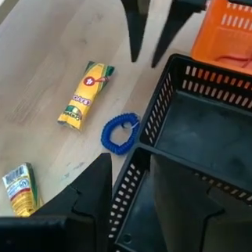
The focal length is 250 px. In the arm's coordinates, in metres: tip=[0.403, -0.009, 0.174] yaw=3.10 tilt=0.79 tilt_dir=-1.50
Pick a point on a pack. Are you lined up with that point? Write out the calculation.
Pack: at (85, 95)
Going straight down, the gripper lands at: (134, 205)
Gap right in the image ≈ -0.054 m
Gap up in the image ≈ 0.125 m
Image right, in the arm's axes = (cos(yaw), sin(yaw)) = (cos(3.10), sin(3.10)) = (-0.999, 0.042)
Image up, in the arm's axes = (-sin(yaw), cos(yaw)) = (-0.042, -0.999)
Move = gap right × image right + gap up × image up = -0.054 × (-0.999, 0.042) + 0.125 × (-0.042, -0.999) = (0.049, -0.127) m
New position = tip + move = (0.403, -0.009) + (0.049, -0.127) = (0.452, -0.136) m
Length of the move = √(0.049² + (-0.127)²) = 0.136 m
Lined up (within 0.02 m)? 0.136 ≥ 0.02, so no
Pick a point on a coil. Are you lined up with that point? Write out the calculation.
Coil: at (121, 133)
Going straight down, the gripper lands at: (134, 205)
Gap right in the image ≈ -0.012 m
Gap up in the image ≈ 0.084 m
Image right, in the arm's axes = (cos(yaw), sin(yaw)) = (cos(3.10), sin(3.10)) = (-0.999, 0.042)
Image up, in the arm's axes = (-sin(yaw), cos(yaw)) = (-0.042, -0.999)
Move = gap right × image right + gap up × image up = -0.012 × (-0.999, 0.042) + 0.084 × (-0.042, -0.999) = (0.008, -0.084) m
New position = tip + move = (0.403, -0.009) + (0.008, -0.084) = (0.411, -0.093) m
Length of the move = √(0.008² + (-0.084)²) = 0.084 m
Lined up (within 0.02 m)? 0.084 ≥ 0.02, so no
